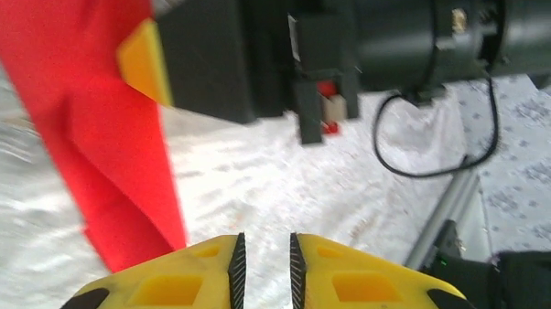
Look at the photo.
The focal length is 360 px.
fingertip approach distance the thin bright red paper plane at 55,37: 79 millimeters.
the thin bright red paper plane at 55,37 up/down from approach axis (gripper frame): Up by 38 millimeters.
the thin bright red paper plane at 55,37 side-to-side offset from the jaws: Left by 89 millimeters.
